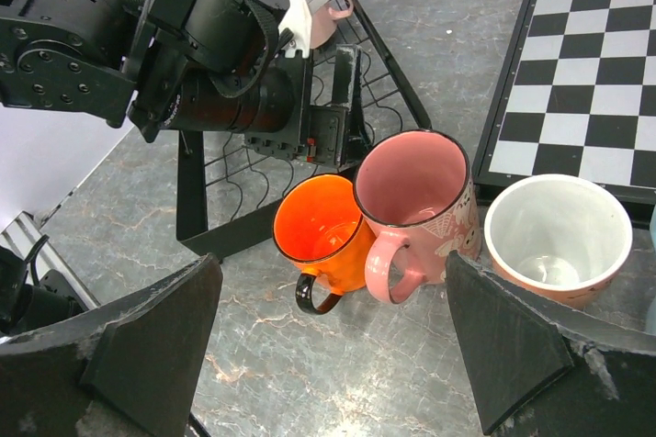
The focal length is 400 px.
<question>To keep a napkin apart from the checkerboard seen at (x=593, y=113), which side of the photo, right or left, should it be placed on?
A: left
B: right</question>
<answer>A: left</answer>
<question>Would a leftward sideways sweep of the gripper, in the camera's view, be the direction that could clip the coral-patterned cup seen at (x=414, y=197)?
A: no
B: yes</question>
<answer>A: no</answer>
